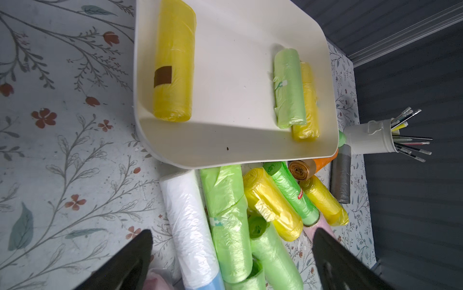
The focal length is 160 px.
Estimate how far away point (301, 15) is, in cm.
30.4
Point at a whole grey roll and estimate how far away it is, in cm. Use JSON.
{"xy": [340, 188], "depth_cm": 41.1}
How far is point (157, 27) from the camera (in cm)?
18.8
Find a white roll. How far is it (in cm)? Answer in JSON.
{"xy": [192, 237], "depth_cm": 17.6}
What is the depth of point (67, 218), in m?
0.153
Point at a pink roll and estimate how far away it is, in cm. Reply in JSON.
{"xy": [309, 230], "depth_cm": 31.9}
